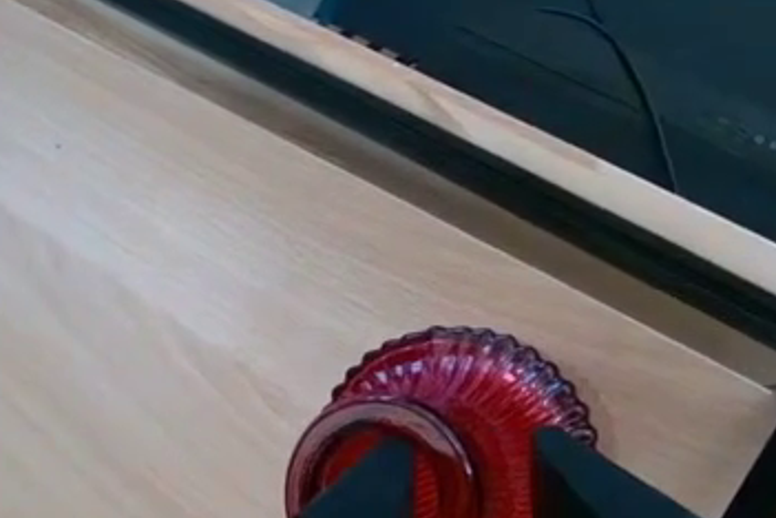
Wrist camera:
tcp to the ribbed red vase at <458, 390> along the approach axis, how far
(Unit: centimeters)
0.7 cm

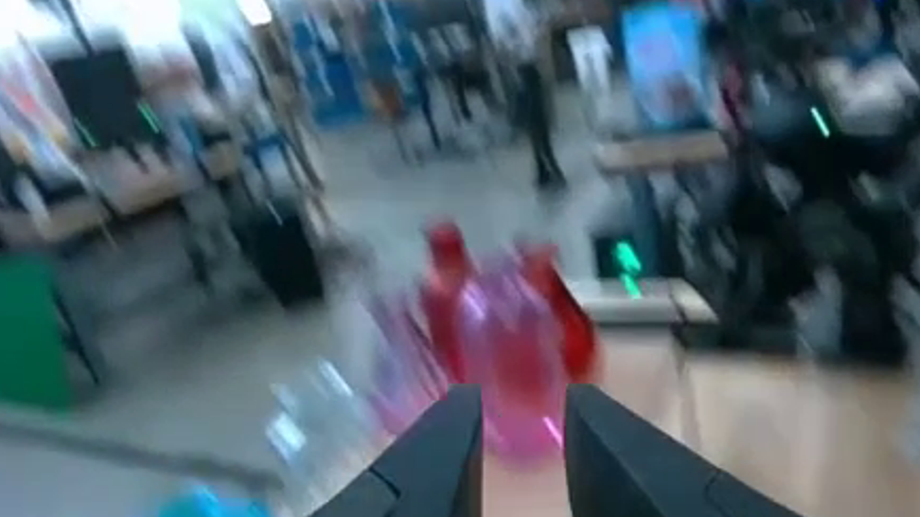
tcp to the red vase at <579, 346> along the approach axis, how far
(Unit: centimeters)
34.4 cm

